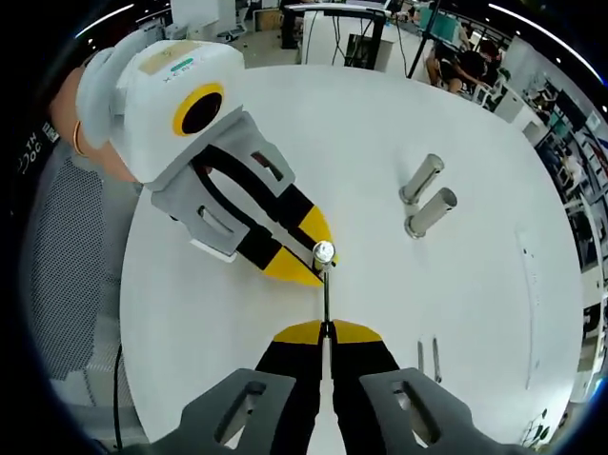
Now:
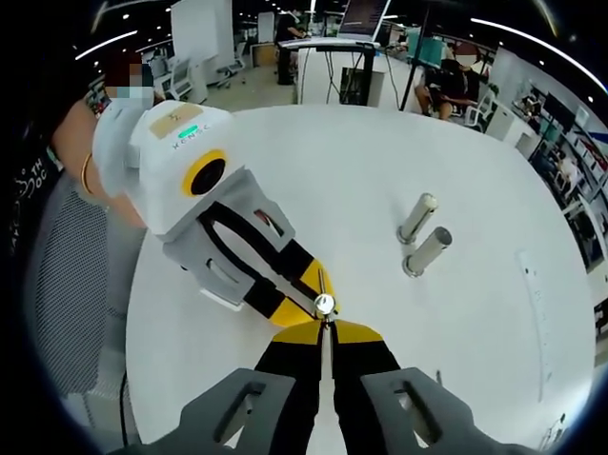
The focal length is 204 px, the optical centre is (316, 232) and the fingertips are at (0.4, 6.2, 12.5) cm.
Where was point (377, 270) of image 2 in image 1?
[379, 227]
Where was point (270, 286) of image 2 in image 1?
[265, 234]
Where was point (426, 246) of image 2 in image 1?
[430, 206]
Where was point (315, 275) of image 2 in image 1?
[315, 222]
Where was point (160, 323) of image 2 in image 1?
[152, 285]
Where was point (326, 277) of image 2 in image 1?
[326, 225]
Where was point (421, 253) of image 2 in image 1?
[424, 214]
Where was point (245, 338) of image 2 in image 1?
[239, 295]
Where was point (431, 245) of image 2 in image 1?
[435, 206]
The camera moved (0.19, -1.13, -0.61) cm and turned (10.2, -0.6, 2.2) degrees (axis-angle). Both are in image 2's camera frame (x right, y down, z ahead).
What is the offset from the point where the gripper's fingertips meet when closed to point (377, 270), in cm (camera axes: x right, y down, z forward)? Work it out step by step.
Match in image 1: (379, 227)
Lens distortion: small
With the camera's turn undone = (379, 227) rotated by (-10.2, 0.6, -2.2) degrees = (382, 261)
Parallax in y = 261 - 270 = -9 px, too small to triangulate
Estimated depth: about 20.2 cm
Right of the camera: about 6.4 cm
Down from the camera: about 4.0 cm
From the fingertips = (right, down, depth) - fingertips = (6.4, 4.0, 20.2) - (0.4, 6.2, 12.5) = (6.0, -2.2, 7.7) cm
Between the fingers? no
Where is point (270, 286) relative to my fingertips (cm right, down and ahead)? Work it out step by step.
Match in image 1: (265, 234)
Lens distortion: too large to triangulate
Estimated depth: about 13.1 cm
Right of the camera: about -3.1 cm
Down from the camera: about 3.6 cm
From the fingertips = (right, down, depth) - fingertips = (-3.1, 3.6, 13.1) - (0.4, 6.2, 12.5) = (-3.5, -2.6, 0.6) cm
Between the fingers? no
